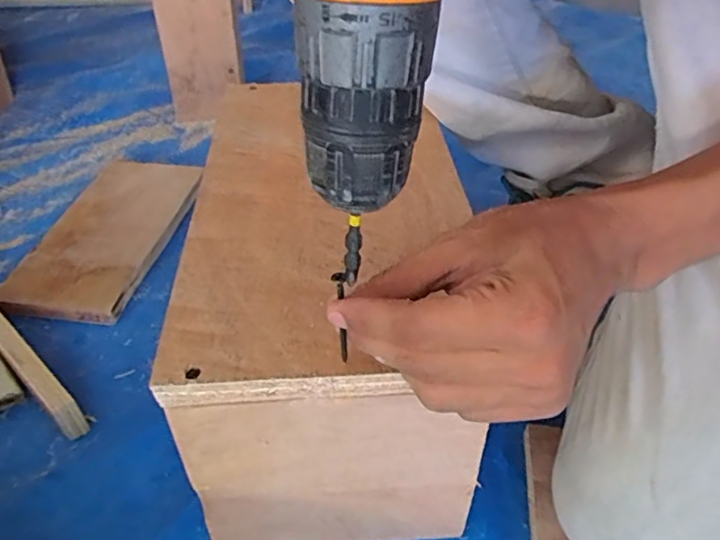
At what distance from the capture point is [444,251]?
250 mm

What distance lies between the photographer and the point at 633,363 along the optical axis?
0.990 feet

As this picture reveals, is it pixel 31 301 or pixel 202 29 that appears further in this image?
pixel 202 29

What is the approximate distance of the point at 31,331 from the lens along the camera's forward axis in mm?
520

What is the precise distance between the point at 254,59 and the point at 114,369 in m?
0.679

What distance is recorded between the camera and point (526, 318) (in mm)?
205

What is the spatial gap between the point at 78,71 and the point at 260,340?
950 millimetres

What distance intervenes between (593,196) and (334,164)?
0.125 metres

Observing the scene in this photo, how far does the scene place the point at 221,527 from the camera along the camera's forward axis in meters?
0.358

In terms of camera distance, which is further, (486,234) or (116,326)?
(116,326)

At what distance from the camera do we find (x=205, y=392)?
269 mm

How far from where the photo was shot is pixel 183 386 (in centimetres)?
26.6

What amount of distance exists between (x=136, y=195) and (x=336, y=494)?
478 millimetres

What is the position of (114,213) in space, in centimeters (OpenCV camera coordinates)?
(-28.3, -6.5, 65.5)

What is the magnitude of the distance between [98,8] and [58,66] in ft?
1.048

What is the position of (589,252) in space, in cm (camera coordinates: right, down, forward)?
(9.4, -0.7, 24.0)

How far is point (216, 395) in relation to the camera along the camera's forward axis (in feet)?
0.890

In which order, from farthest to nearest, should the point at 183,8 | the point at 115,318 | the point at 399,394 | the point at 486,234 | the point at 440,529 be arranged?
1. the point at 183,8
2. the point at 115,318
3. the point at 440,529
4. the point at 399,394
5. the point at 486,234

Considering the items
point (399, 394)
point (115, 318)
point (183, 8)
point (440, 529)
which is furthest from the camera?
point (183, 8)

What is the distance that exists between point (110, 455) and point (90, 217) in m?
0.311

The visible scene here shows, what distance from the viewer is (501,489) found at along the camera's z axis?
1.328 feet

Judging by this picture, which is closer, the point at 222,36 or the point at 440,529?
the point at 440,529

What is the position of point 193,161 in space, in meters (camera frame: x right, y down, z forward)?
(-0.218, -0.142, 0.750)
